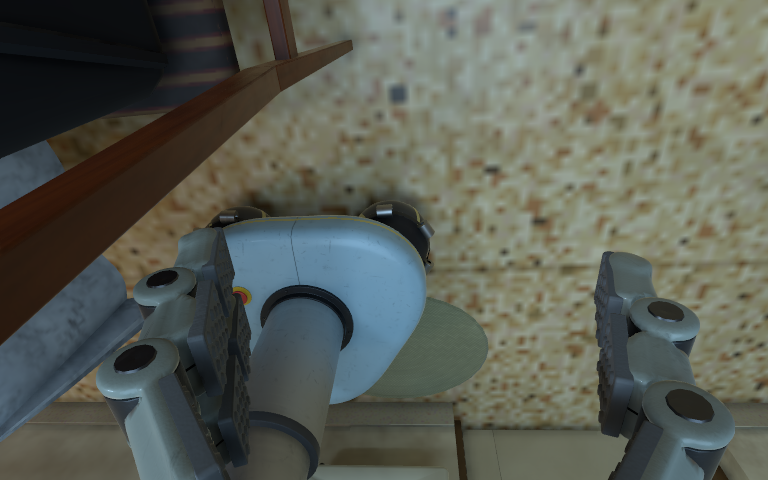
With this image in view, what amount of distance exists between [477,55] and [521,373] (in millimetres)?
919

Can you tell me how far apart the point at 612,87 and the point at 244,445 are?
1001mm

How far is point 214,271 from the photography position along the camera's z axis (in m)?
0.119

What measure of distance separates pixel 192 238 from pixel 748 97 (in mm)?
1142

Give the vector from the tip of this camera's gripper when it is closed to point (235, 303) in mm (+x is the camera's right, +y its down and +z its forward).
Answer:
(-59, 8, 1)

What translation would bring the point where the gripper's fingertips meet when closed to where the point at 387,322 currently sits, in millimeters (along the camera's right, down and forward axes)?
(-2, 159, 759)

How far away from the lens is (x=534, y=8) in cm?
83.1

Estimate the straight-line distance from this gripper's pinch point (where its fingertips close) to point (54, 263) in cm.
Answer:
12.0

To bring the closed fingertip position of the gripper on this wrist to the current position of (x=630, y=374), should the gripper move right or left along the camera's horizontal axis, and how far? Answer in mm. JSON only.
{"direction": "right", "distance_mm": 43}

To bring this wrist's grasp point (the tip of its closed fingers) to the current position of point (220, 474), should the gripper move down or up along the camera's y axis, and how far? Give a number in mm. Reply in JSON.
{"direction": "down", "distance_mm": 23}

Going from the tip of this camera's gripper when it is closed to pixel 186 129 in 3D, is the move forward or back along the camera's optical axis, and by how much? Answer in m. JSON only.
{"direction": "forward", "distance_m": 0.111}

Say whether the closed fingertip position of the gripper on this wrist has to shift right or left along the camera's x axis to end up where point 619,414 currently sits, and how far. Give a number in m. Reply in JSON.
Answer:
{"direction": "right", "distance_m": 0.042}

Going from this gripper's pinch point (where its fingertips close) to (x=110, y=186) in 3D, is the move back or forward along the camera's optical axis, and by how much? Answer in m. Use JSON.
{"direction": "forward", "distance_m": 0.034}

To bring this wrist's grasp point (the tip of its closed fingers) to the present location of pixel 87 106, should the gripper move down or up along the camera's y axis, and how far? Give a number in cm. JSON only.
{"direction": "up", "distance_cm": 12.1}

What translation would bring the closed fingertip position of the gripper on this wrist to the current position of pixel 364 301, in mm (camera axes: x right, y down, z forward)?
(-49, 112, 735)

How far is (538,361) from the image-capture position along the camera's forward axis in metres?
1.283

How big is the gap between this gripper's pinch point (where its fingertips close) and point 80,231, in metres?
0.122

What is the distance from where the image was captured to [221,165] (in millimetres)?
1030

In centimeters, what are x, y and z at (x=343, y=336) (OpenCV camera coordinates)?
(-8.4, 20.1, 90.4)

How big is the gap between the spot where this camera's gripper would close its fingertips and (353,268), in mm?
702
